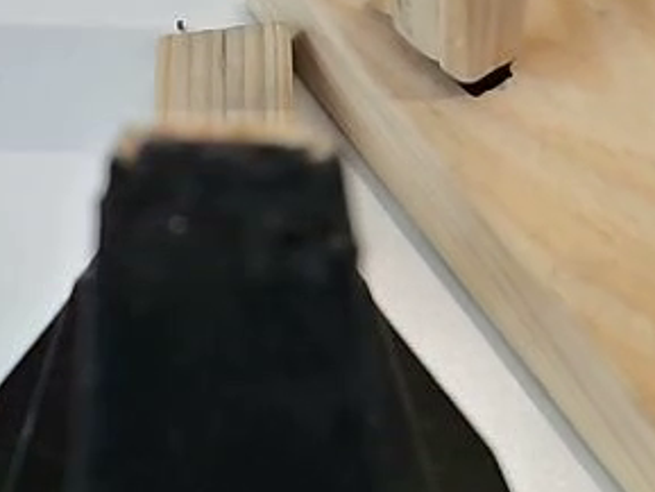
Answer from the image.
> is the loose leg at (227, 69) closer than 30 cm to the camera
Yes.
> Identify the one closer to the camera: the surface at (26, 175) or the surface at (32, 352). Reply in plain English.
In the depth comparison of the surface at (26, 175) and the surface at (32, 352), the closer one is the surface at (32, 352).
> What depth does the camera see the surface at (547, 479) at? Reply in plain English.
The camera is separated from the surface at (547, 479) by 16.4 cm.
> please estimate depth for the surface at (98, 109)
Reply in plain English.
Along the camera's viewing axis, the surface at (98, 109) is 18.6 cm out.
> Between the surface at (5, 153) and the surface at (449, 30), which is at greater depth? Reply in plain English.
Of the two, the surface at (5, 153) and the surface at (449, 30), the farther is the surface at (5, 153).
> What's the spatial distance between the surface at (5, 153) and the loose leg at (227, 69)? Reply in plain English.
The direct distance between the surface at (5, 153) and the loose leg at (227, 69) works out to 6.8 cm.
